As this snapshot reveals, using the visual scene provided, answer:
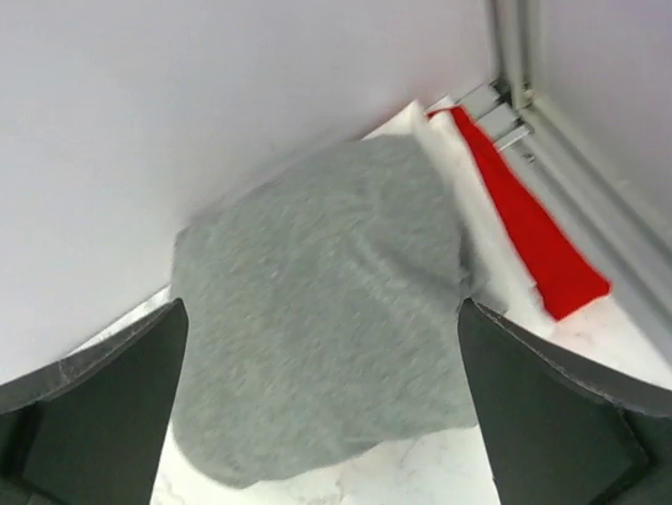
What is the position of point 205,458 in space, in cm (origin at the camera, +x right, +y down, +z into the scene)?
(-9.6, 15.1, 35.1)

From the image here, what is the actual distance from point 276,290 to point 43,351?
0.33 metres

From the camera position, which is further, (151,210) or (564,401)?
(151,210)

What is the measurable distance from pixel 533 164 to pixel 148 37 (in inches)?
12.65

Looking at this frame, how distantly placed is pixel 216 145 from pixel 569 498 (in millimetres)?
350

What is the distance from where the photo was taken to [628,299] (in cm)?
34.7

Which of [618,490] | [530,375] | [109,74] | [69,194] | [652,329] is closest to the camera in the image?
[618,490]

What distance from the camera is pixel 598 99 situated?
0.35 m

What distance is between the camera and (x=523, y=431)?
10.2 cm

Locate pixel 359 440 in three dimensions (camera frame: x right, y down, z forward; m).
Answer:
(0.015, 0.121, 0.313)

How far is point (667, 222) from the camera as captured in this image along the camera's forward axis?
0.37 meters

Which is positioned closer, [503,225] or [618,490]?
[618,490]

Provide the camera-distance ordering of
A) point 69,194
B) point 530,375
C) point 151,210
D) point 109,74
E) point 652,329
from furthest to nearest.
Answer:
point 151,210
point 69,194
point 652,329
point 109,74
point 530,375

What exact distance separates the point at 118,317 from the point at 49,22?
0.33 meters

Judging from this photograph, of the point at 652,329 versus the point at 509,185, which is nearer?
the point at 652,329

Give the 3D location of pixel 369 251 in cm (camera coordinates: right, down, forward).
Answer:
(2.2, -0.1, 31.8)

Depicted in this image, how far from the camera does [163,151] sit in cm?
36.3

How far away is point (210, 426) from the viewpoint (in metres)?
0.35

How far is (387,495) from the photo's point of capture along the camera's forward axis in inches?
14.19

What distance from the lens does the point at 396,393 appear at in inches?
11.78

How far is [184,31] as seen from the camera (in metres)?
0.29

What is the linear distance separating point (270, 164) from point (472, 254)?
7.51 inches

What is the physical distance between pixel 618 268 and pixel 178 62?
13.63 inches
